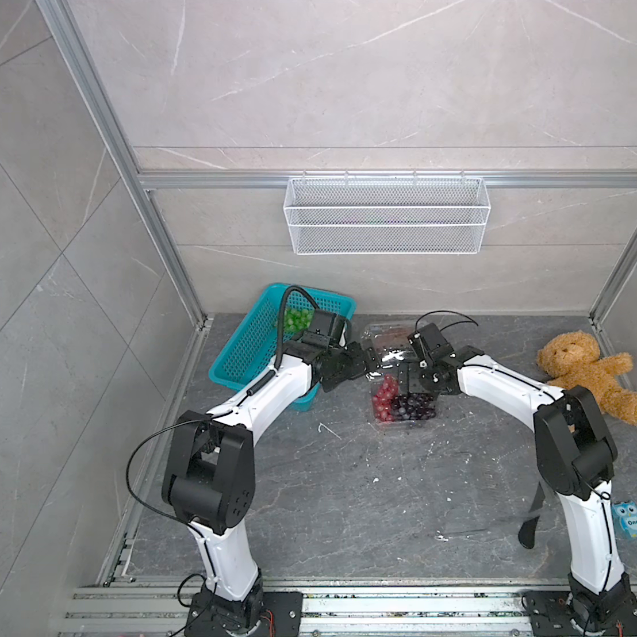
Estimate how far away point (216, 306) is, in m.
1.232
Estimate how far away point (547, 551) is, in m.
0.825
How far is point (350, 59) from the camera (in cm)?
76.6
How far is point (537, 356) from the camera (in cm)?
111.8
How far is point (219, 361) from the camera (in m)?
1.005
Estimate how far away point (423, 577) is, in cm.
80.1
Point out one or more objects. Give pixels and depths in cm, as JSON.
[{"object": "white wire mesh shelf", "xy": [325, 221], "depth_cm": 95.5}]
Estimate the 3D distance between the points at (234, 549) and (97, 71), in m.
0.886
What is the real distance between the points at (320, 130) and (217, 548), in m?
0.784
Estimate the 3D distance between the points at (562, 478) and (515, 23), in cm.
75.7
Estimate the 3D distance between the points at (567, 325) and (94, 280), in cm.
117.6
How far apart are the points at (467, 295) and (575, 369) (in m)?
0.361
